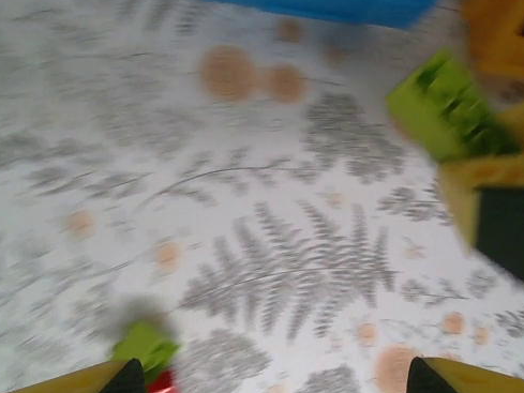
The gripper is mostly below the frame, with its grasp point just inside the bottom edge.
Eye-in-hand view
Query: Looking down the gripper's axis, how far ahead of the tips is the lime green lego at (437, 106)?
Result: approx. 12.4 centimeters
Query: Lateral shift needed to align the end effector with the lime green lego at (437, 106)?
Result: right by 7.5 centimeters
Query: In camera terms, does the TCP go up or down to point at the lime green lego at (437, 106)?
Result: up
